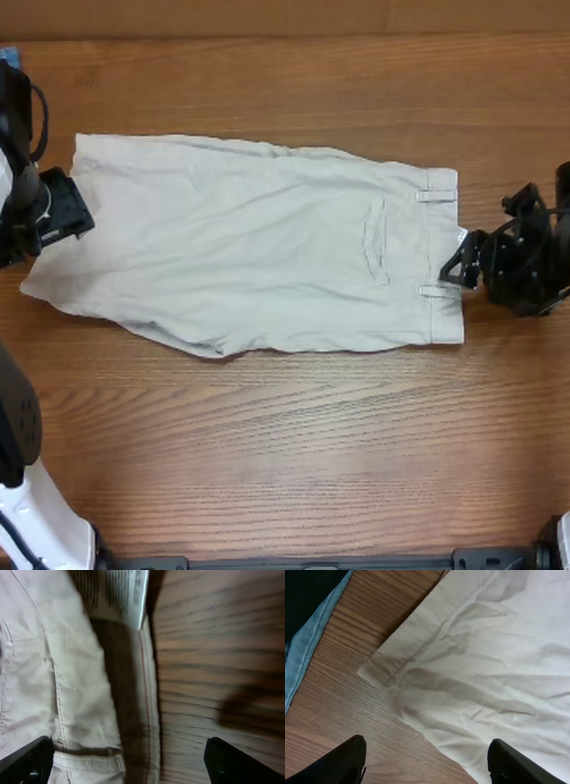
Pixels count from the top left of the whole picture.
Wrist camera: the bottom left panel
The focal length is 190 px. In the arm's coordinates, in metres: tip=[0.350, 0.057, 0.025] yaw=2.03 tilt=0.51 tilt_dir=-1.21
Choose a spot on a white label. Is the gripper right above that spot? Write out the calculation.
White label: at (119, 593)
Where the gripper would land: (154, 715)
Error right in the picture ≈ -0.022 m
Error up in the picture ≈ 0.070 m
Picture right, in the arm's axes = (cos(yaw), sin(yaw)) = (cos(2.03), sin(2.03)) = (-0.443, 0.896)
Picture up, in the arm's axes = (-sin(yaw), cos(yaw)) = (-0.896, -0.443)
Move = error right × picture right + error up × picture up = -0.022 × (-0.443, 0.896) + 0.070 × (-0.896, -0.443) = (-0.053, -0.051) m
Target = tip + move = (0.350, 0.057) + (-0.053, -0.051) = (0.297, 0.006) m
Length of the move = √((-0.053)² + (-0.051)²) = 0.074 m
Lined up (within 0.02 m)? 0.074 ≥ 0.02, so no
